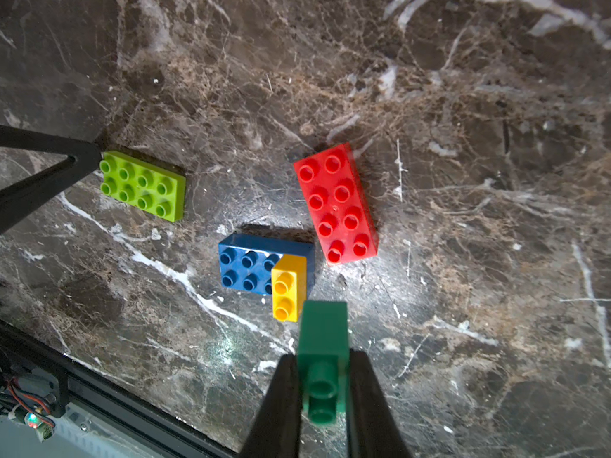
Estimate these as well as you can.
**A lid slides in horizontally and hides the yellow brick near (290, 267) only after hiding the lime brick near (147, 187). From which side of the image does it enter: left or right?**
left

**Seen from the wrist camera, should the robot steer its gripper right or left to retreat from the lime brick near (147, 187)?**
right

